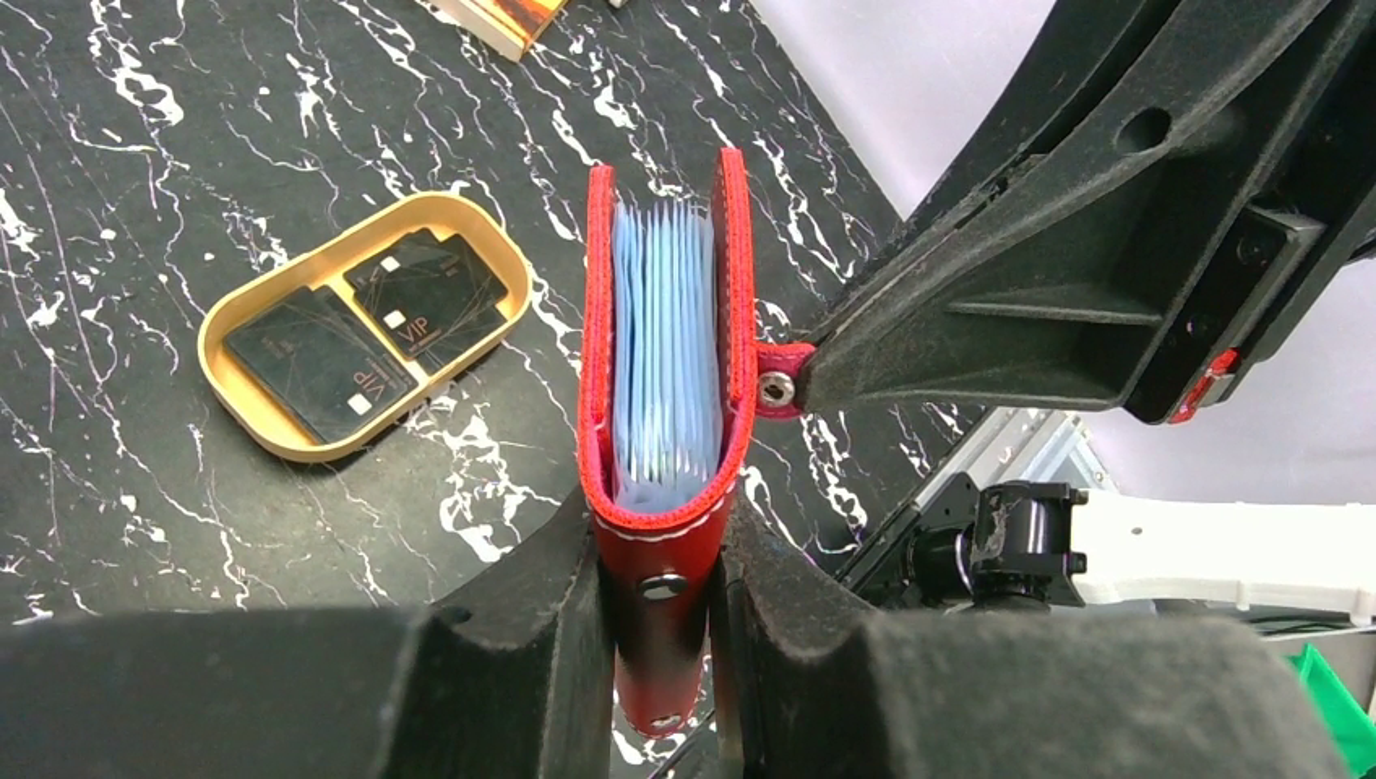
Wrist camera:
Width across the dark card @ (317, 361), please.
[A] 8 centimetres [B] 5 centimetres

[A] 8 centimetres

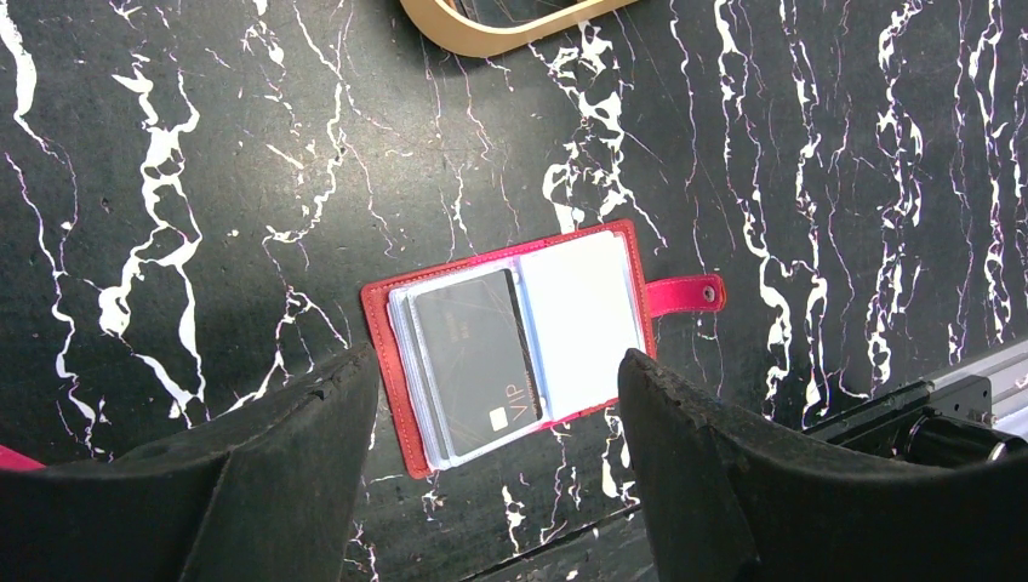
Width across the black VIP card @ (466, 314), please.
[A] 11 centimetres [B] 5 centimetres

[B] 5 centimetres

